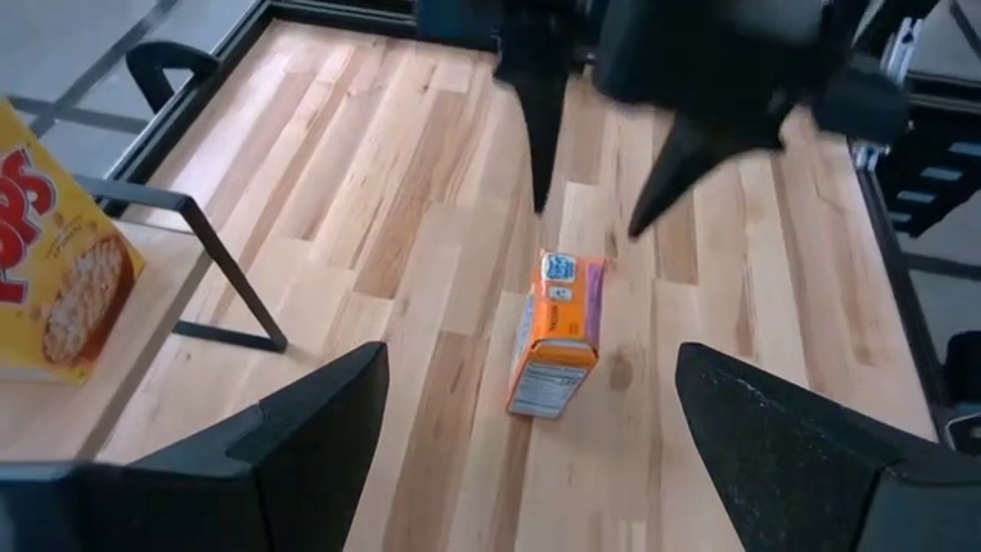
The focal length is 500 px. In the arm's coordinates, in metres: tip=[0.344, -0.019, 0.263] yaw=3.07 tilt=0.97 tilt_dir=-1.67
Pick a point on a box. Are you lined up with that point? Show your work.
Box: at (69, 259)
Going straight down, the gripper lands at: (493, 547)
Offset right in the picture ≈ -0.191 m
Offset up in the picture ≈ 0.084 m
Picture right, in the arm's axes = (cos(yaw), sin(yaw)) = (cos(3.07), sin(3.07)) = (-0.997, 0.072)
Picture up, in the arm's axes = (-sin(yaw), cos(yaw)) = (-0.072, -0.997)
Move = offset right · picture right + offset up · picture up = -0.191 · (-0.997, 0.072) + 0.084 · (-0.072, -0.997) = (0.184, -0.098) m
Target = tip + move = (0.344, -0.019) + (0.184, -0.098) = (0.528, -0.117) m
Distance to move = √(0.184² + (-0.098)²) = 0.208 m
Lined up (within 0.02 m)? 0.208 ≥ 0.02, so no
